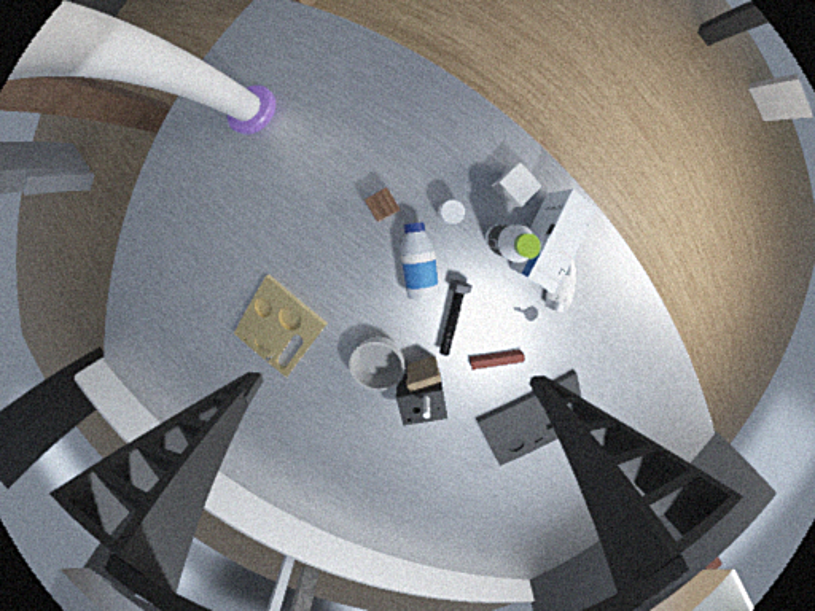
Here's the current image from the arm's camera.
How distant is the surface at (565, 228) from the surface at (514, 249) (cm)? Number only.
9
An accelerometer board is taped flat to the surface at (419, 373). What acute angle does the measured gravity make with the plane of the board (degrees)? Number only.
1
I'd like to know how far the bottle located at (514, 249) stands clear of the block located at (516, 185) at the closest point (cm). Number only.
3
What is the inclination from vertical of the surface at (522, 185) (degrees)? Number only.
90
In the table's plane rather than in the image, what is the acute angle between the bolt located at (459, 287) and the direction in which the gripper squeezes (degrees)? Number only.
81
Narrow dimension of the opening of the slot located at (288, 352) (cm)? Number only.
2
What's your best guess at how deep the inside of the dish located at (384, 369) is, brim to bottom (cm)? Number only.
4
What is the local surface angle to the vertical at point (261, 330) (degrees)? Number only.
89
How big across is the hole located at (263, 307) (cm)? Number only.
4
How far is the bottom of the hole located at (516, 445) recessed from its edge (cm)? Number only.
1
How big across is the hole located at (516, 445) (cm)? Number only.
4
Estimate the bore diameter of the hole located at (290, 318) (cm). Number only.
4
